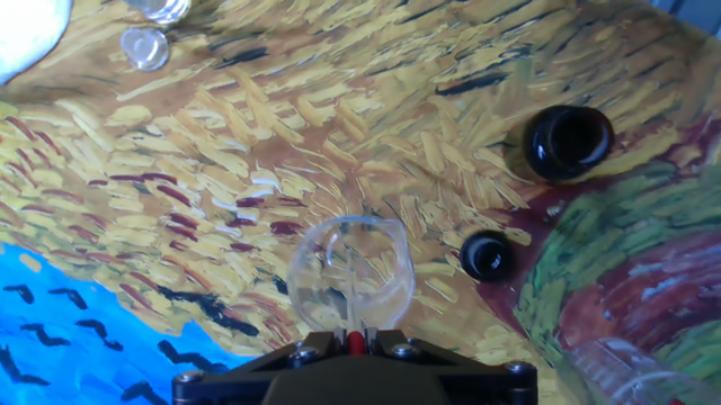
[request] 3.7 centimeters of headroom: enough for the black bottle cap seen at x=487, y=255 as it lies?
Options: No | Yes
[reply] Yes
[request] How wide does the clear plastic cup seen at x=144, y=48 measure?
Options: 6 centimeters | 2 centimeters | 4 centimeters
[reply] 4 centimeters
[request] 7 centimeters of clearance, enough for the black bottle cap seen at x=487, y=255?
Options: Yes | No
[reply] Yes
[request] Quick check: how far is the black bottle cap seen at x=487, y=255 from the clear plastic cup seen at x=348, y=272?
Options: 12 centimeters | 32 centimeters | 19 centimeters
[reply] 12 centimeters
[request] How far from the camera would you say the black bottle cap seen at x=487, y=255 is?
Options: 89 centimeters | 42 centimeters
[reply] 42 centimeters
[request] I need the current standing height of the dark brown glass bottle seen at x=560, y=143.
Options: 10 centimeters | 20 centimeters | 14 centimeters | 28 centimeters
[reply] 10 centimeters
